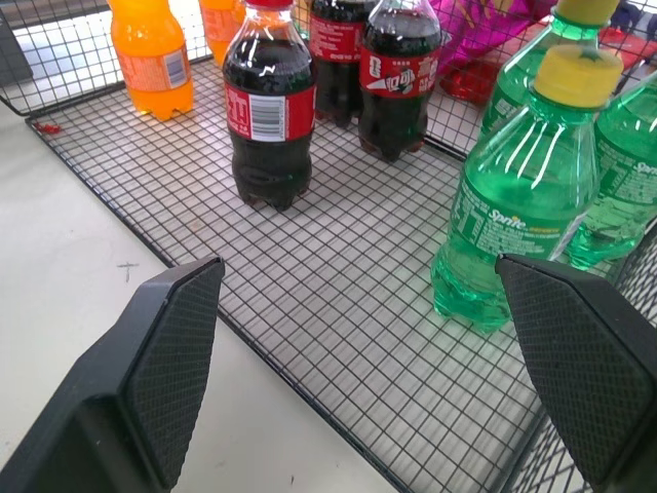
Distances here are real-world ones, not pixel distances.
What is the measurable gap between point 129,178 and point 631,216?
1.190ft

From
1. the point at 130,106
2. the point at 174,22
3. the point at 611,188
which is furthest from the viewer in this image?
the point at 130,106

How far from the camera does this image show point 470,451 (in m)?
0.20

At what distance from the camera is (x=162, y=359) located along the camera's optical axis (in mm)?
68

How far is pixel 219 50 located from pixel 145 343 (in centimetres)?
46.8

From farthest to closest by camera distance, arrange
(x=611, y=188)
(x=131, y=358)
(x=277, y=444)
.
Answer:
1. (x=611, y=188)
2. (x=277, y=444)
3. (x=131, y=358)

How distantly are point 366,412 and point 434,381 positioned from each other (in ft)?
0.14

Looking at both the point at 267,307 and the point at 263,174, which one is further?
the point at 263,174

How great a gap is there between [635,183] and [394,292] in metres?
0.15

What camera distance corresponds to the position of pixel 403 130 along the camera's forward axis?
1.120 feet

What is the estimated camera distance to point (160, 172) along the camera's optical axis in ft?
1.11

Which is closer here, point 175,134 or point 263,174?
point 263,174

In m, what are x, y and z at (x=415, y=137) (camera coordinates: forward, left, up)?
(0.352, -0.078, 0.095)

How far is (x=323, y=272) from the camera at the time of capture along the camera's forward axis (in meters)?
0.27

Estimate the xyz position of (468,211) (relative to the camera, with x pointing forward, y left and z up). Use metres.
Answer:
(0.199, -0.071, 0.017)

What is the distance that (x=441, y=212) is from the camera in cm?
32.2

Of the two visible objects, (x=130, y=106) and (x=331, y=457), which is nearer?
(x=331, y=457)

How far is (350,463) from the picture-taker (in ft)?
0.64

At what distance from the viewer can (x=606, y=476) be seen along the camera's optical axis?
0.07 m

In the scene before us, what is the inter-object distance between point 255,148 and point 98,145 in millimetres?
183

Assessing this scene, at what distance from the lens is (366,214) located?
31.5cm

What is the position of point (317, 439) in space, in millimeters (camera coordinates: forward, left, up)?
(202, 4, -96)

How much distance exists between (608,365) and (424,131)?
0.32 m
